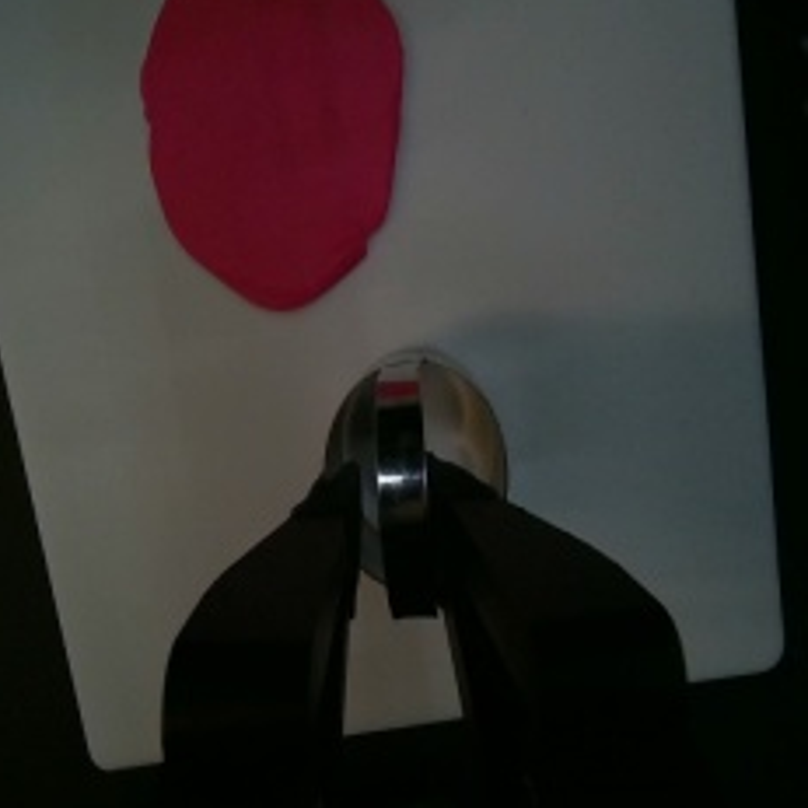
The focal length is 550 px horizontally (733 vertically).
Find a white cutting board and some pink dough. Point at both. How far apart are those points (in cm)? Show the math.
White cutting board: at (631, 187), depth ≈ 18.7 cm
Pink dough: at (278, 134), depth ≈ 19.8 cm
Difference in the image plane ≈ 12.4 cm
Depth difference = 19.8 - 18.7 = 1.1 cm
Total distance = √(difference in the image plane² + depth difference²) = √(12.4² + 1.1²) = 12.4 cm
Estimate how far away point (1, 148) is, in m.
0.217
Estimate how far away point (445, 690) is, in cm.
21.7
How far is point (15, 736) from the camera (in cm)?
24.7
